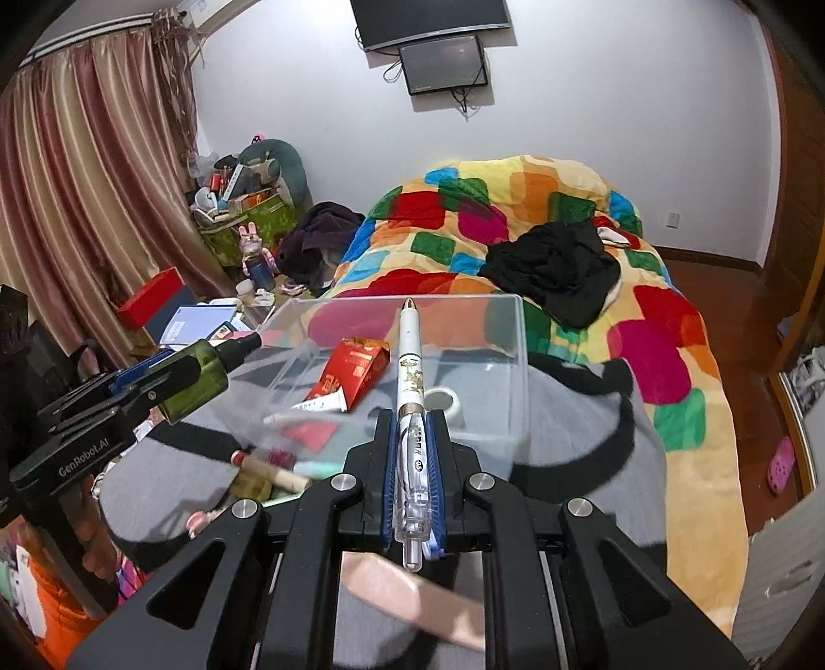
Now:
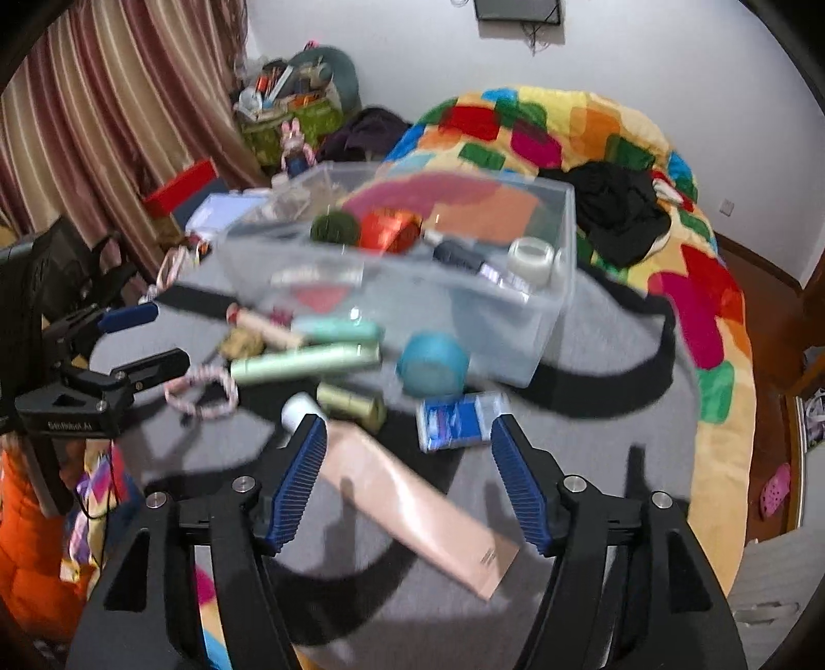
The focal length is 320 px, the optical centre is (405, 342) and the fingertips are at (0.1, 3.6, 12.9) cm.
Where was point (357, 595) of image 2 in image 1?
out of view
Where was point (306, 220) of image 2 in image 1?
[283, 355]
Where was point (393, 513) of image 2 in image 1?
[414, 609]
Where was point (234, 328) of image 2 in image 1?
[239, 469]
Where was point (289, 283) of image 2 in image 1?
[281, 424]
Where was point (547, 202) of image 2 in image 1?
[499, 311]
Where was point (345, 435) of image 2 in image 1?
[364, 559]
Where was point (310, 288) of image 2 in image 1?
[301, 428]
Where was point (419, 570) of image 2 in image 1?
[443, 647]
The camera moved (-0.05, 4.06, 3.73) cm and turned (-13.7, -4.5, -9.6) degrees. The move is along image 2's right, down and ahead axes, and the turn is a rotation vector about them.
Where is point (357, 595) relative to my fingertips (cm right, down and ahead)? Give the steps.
In image 1: out of view, so can't triangulate
Depth by eye ≈ 11.5 cm
Right of the camera ≈ -2.3 cm
Down from the camera ≈ 12.1 cm
Offset = (right, down, depth) − fingertips = (-2.3, 12.1, 11.5) − (0.1, 3.6, 12.9) = (-2.4, 8.5, -1.4) cm
If I closed now, would that point be between the fingertips? no
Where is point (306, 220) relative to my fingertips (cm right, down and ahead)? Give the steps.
In image 1: (283, 355)
Lens distortion: too large to triangulate
Depth by eye ≈ 30.4 cm
Right of the camera ≈ -10.3 cm
Down from the camera ≈ -12.7 cm
Offset = (right, down, depth) − fingertips = (-10.3, -12.7, 30.4) − (0.1, 3.6, 12.9) = (-10.4, -16.3, 17.5) cm
If I closed now, would that point be between the fingertips? no
